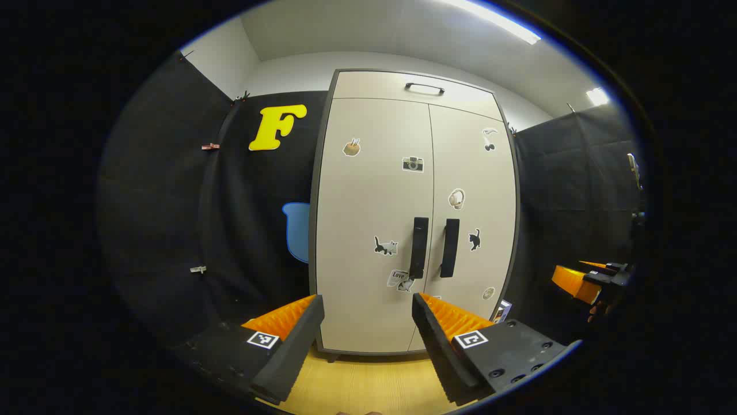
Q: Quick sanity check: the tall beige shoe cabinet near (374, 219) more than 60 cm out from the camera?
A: No
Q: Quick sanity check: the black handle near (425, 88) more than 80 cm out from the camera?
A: No
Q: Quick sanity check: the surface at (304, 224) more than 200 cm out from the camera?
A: No
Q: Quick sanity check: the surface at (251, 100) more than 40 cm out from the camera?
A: Yes
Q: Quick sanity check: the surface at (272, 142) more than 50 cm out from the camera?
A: Yes
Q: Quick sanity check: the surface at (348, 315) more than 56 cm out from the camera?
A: No
